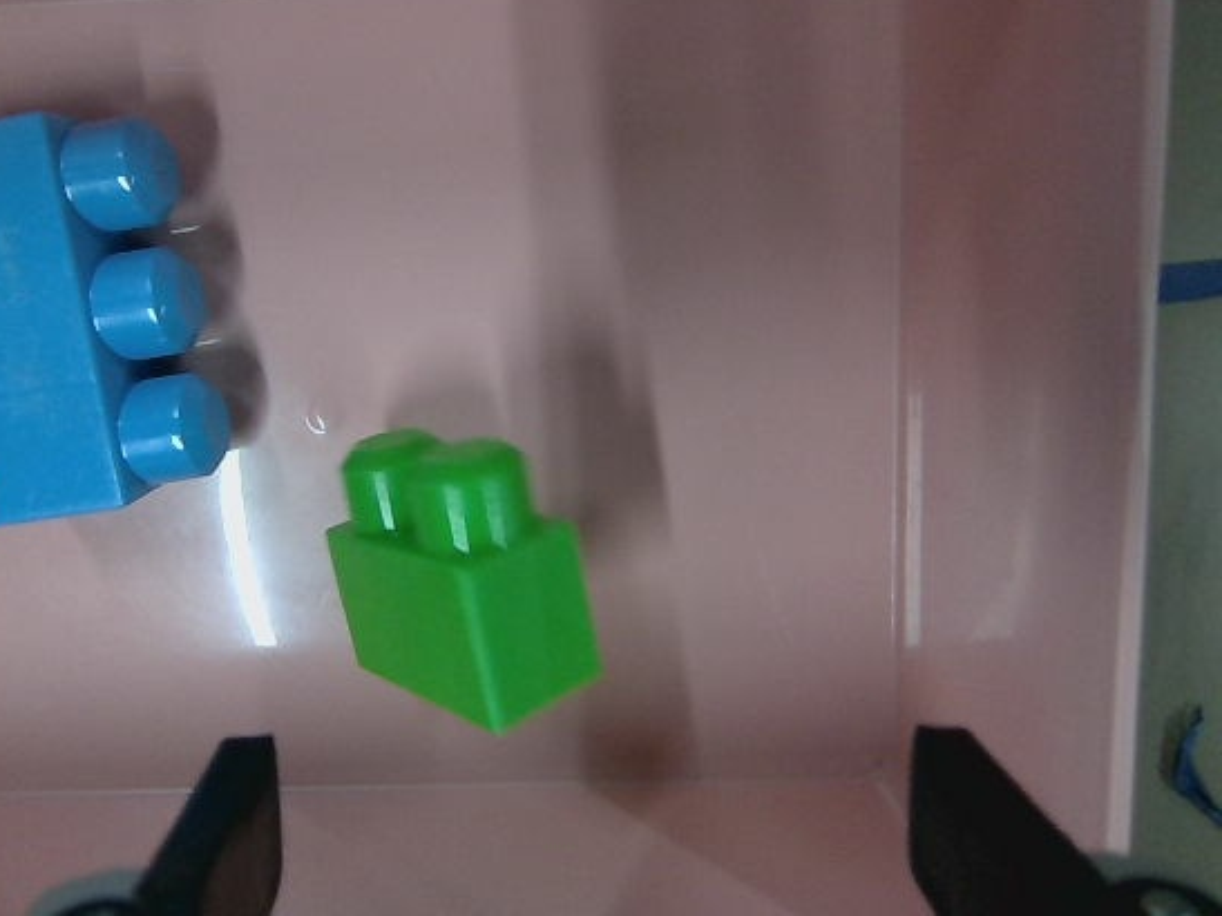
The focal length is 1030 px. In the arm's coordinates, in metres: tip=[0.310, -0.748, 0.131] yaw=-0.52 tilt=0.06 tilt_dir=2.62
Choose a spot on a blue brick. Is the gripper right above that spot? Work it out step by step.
Blue brick: at (36, 349)
Going straight down, the gripper lands at: (588, 617)
Gap right in the image ≈ -0.130 m
Gap up in the image ≈ 0.060 m
Image right, in the arm's axes = (cos(yaw), sin(yaw)) = (cos(-0.52), sin(-0.52)) = (0.868, -0.497)
Image up, in the arm's axes = (-sin(yaw), cos(yaw)) = (0.497, 0.868)
Move = gap right × image right + gap up × image up = -0.130 × (0.868, -0.497) + 0.060 × (0.497, 0.868) = (-0.083, 0.117) m
Goal = tip + move = (0.310, -0.748) + (-0.083, 0.117) = (0.227, -0.631) m
Distance to move = √((-0.083)² + 0.117²) = 0.143 m
Lined up (within 0.02 m)? 0.143 ≥ 0.02, so no
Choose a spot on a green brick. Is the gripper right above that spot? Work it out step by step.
Green brick: at (463, 581)
Going straight down, the gripper lands at: (588, 617)
Gap right in the image ≈ -0.026 m
Gap up in the image ≈ 0.013 m
Image right, in the arm's axes = (cos(yaw), sin(yaw)) = (cos(-0.52), sin(-0.52)) = (0.868, -0.497)
Image up, in the arm's axes = (-sin(yaw), cos(yaw)) = (0.497, 0.868)
Move = gap right × image right + gap up × image up = -0.026 × (0.868, -0.497) + 0.013 × (0.497, 0.868) = (-0.016, 0.024) m
Goal = tip + move = (0.310, -0.748) + (-0.016, 0.024) = (0.294, -0.724) m
Distance to move = √((-0.016)² + 0.024²) = 0.029 m
Lined up (within 0.02 m)? 0.029 ≥ 0.02, so no
